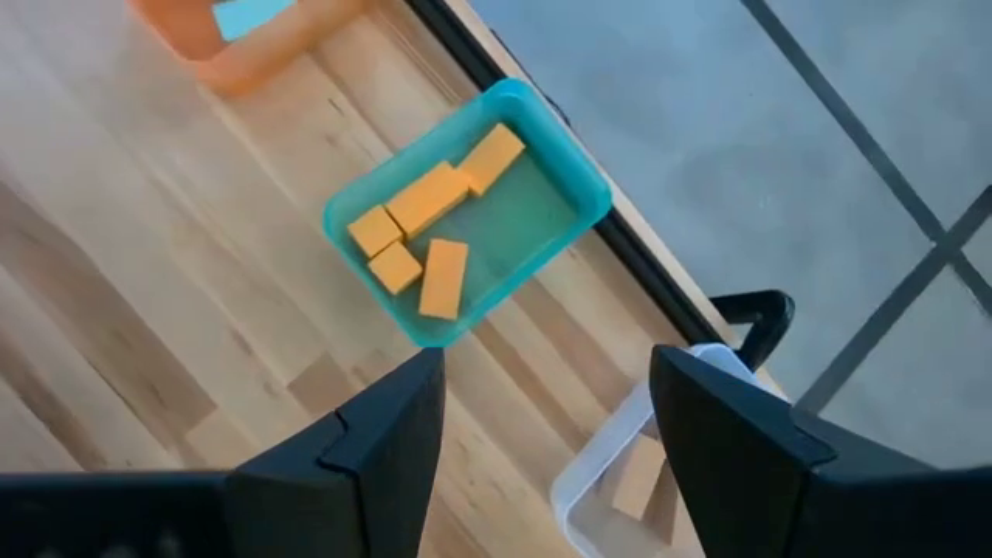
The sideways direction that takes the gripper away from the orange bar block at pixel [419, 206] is right.
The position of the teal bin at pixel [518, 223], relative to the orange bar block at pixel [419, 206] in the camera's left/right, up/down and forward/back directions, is 77 mm to the right, 8 mm down and 45 mm forward.
